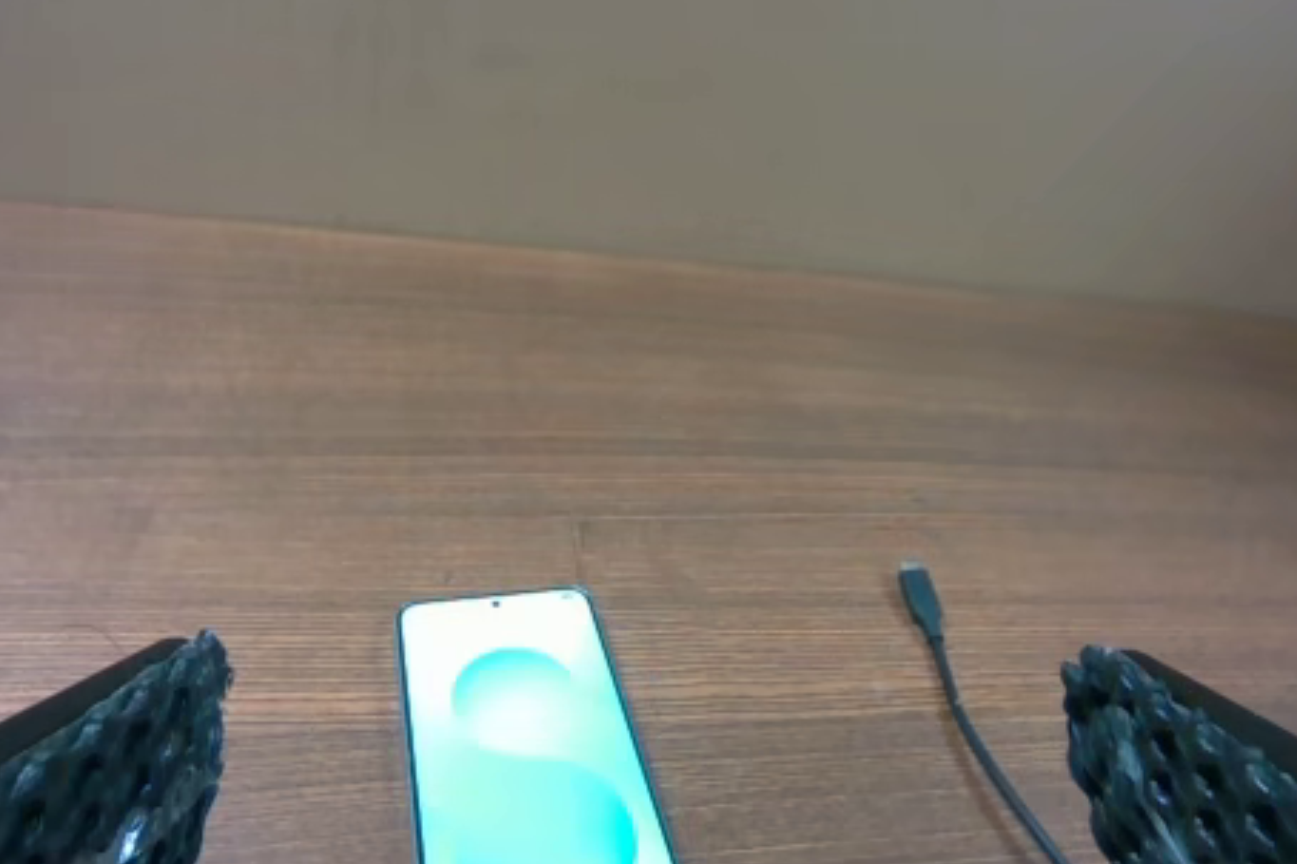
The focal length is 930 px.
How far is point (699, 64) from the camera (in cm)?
58.1
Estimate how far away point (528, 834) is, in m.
0.26
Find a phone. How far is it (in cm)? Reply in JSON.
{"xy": [531, 791], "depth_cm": 26.6}
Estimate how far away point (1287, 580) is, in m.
0.44
